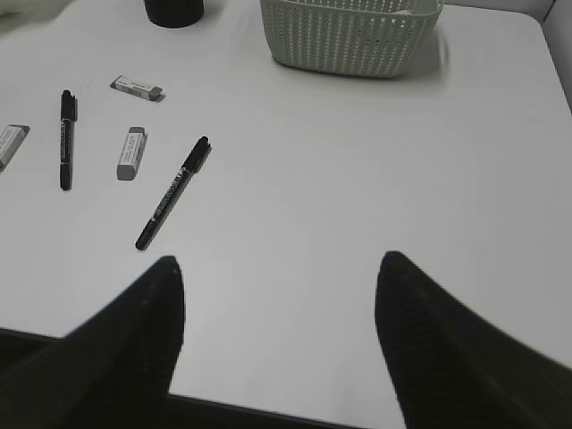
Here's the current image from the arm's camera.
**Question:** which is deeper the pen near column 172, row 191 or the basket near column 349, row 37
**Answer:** The basket.

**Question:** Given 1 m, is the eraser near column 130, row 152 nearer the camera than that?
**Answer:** Yes.

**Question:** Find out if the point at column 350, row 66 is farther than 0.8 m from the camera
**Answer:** No.

